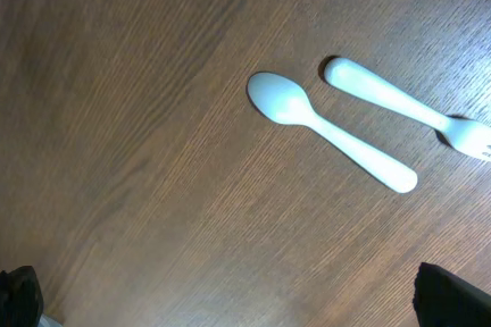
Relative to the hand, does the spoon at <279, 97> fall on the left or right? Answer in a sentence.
Pretty sure it's right.
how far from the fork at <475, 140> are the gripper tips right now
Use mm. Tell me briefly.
Looks like 271 millimetres.
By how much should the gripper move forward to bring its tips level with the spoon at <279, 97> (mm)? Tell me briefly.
Estimated 203 millimetres.
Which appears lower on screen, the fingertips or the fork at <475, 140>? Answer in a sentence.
The fingertips are lower in the camera image.
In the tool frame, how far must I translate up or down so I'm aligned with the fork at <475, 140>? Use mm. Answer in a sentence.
The gripper should go 36 millimetres down.
